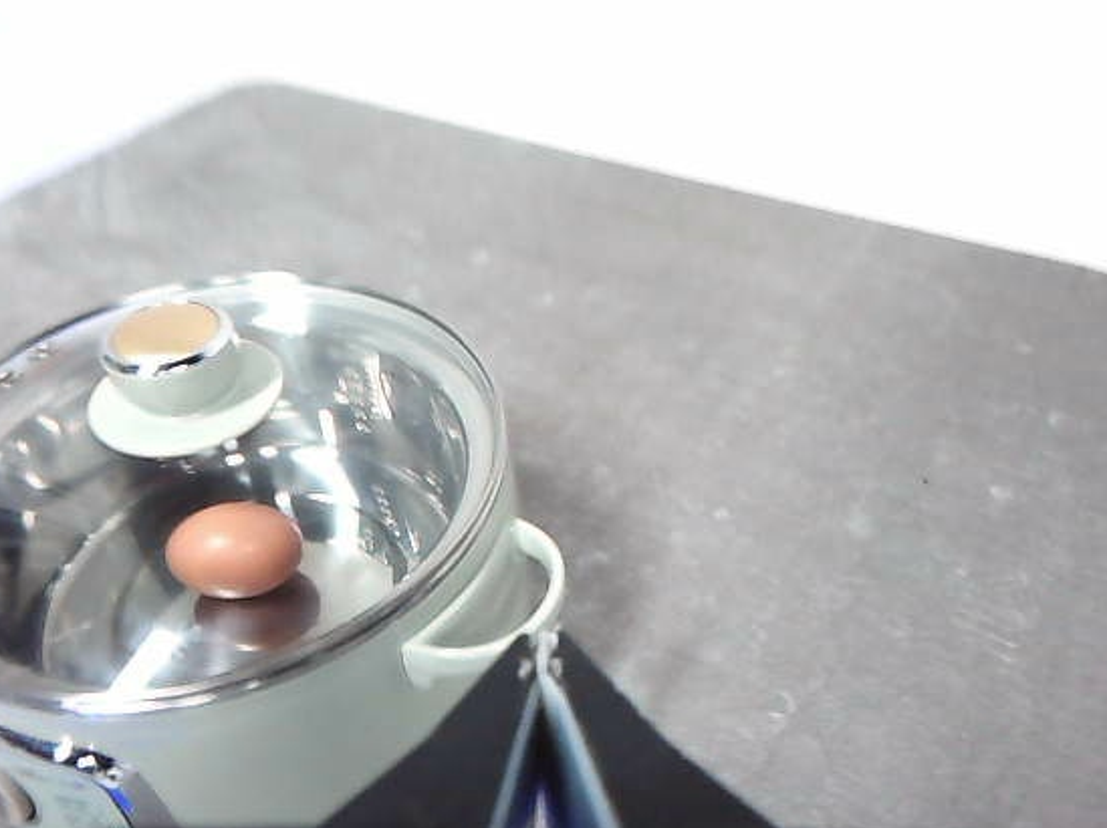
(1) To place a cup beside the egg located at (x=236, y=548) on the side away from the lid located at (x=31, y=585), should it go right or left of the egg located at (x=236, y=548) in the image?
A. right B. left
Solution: A
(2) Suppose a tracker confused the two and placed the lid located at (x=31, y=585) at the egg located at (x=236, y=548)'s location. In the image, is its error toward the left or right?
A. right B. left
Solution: A
